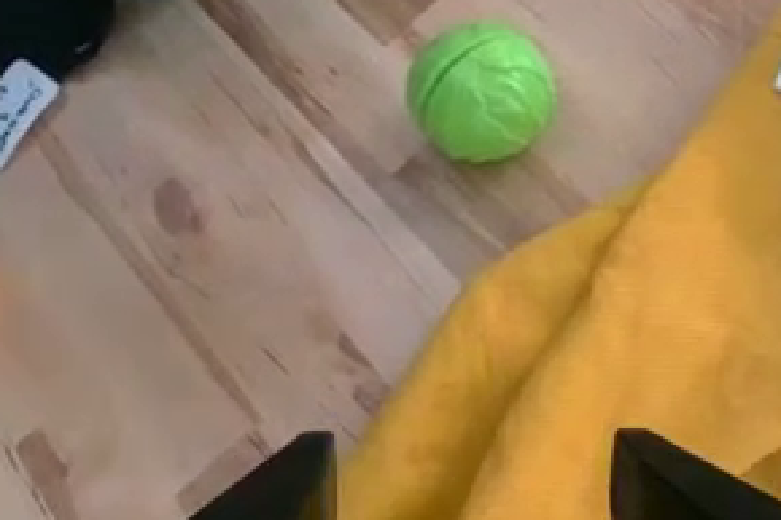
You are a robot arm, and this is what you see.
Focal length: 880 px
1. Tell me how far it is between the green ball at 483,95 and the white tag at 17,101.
Somewhere around 23.5 cm.
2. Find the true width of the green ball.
Approximately 4.9 cm.
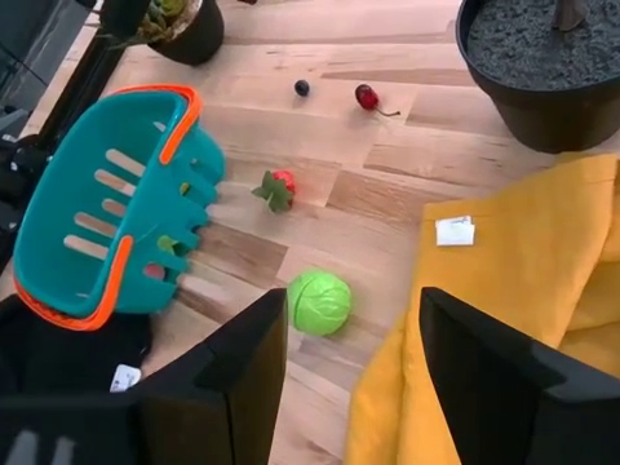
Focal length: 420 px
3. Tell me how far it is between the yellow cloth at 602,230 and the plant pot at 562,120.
Somewhere around 6.8 cm.
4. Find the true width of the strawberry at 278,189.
Approximately 3.3 cm.
